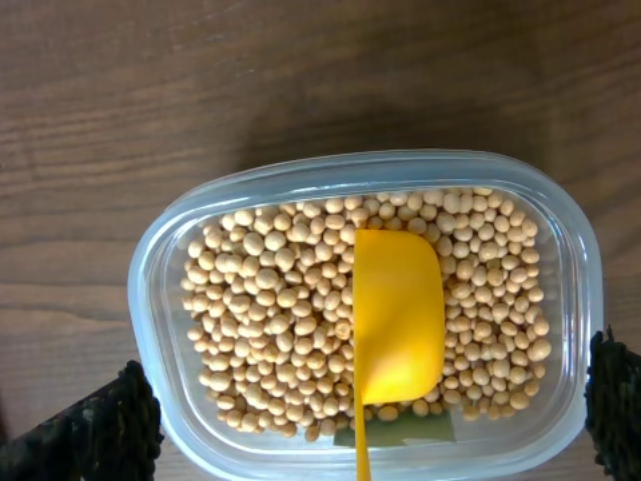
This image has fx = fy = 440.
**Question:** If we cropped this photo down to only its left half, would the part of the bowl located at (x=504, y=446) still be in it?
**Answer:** no

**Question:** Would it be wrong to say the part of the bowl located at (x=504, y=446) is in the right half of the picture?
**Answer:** no

